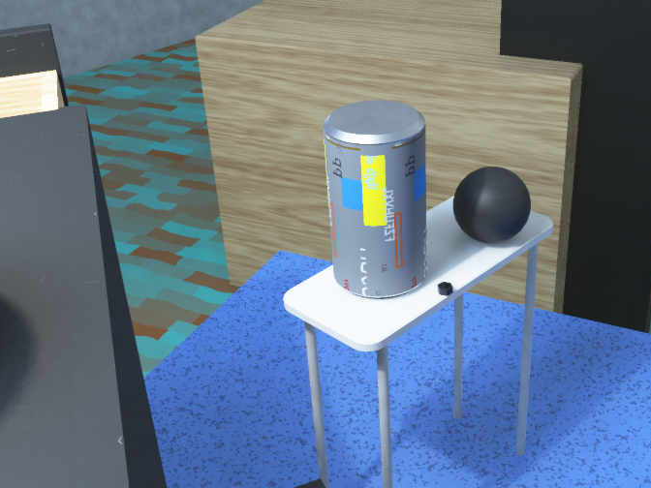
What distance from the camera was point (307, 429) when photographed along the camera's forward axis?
2.792ft

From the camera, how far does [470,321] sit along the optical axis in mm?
981

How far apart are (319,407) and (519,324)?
1.170ft

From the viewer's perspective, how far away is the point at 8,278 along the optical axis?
10.39 inches

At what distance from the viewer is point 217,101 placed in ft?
6.348

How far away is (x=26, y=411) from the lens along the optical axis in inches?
8.33

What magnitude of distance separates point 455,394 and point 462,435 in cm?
3.7

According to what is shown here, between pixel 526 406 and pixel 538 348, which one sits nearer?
pixel 526 406

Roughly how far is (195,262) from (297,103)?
0.631 m

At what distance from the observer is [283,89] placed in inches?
72.33

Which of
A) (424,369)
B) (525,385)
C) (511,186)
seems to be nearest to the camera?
(511,186)

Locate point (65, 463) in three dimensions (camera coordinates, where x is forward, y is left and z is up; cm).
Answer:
(19.6, 5.6, -4.7)

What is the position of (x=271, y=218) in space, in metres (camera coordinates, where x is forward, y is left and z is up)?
(2.023, 0.120, 0.057)

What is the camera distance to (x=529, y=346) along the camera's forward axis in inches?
29.19

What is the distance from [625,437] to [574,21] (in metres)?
0.955

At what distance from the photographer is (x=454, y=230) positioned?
69.2 cm
